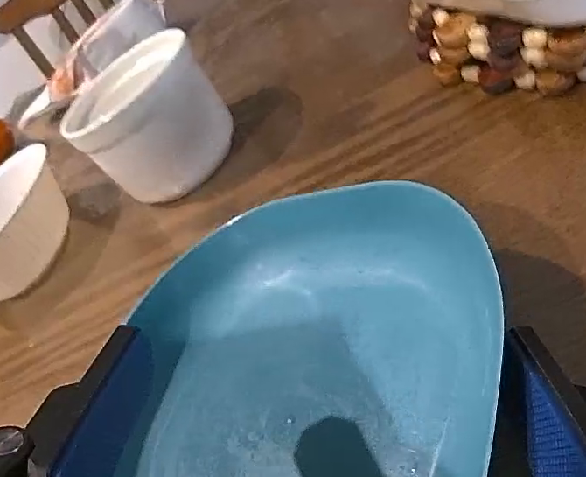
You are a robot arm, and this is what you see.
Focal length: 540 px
Of the point at (429, 220) and the point at (516, 112), which lies nearer to the camera?
1) the point at (516, 112)
2) the point at (429, 220)
2)
Which has more distance from the camera: the point at (29, 252) or the point at (429, 435)?
1) the point at (29, 252)
2) the point at (429, 435)
1)
Is the camera more than 20 cm away from the point at (349, 344)?
1) No
2) Yes
1)
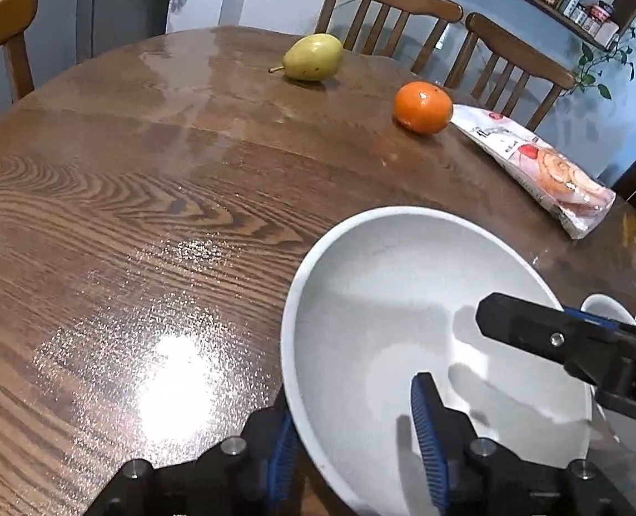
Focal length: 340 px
Of the point at (455, 222) and the point at (605, 272), which lies nearer to the camera?
1) the point at (455, 222)
2) the point at (605, 272)
1)
Which has more distance from the camera: the point at (227, 496) or the point at (144, 303)?
1) the point at (227, 496)
2) the point at (144, 303)
2)
Is the camera more than 6 cm away from the point at (367, 289)?
1) Yes
2) No
1)
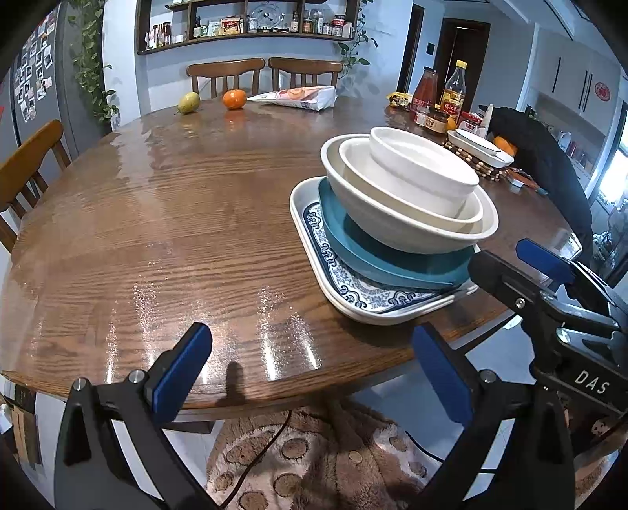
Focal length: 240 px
Of the point at (336, 113) and the point at (380, 84), which lies nearer to the camera?
1) the point at (336, 113)
2) the point at (380, 84)
1)
Which has more distance from the camera: the point at (480, 189) or the point at (237, 195)?
1) the point at (237, 195)
2) the point at (480, 189)
1)
Is the camera more than 25 cm away from the point at (459, 148)?
1) No
2) Yes
2)
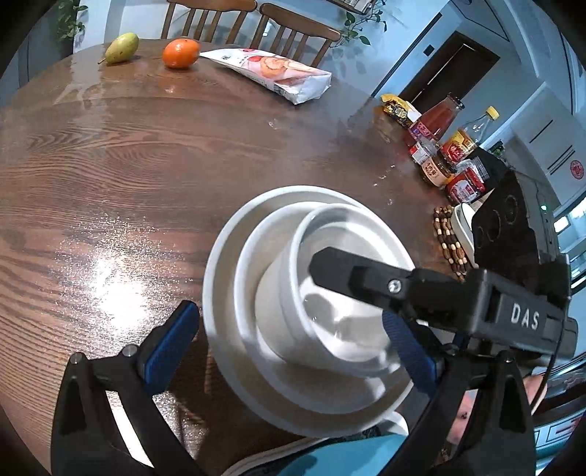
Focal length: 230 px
Of the point at (266, 48) and the point at (345, 307), which lies nearer to the camera?
1) the point at (266, 48)
2) the point at (345, 307)
2)
Which has more distance from the camera: the point at (374, 196) or the point at (164, 208)?
1) the point at (164, 208)
2) the point at (374, 196)
2)
Is the camera more than 23 cm away from the point at (360, 136)?
1) Yes
2) No
1)
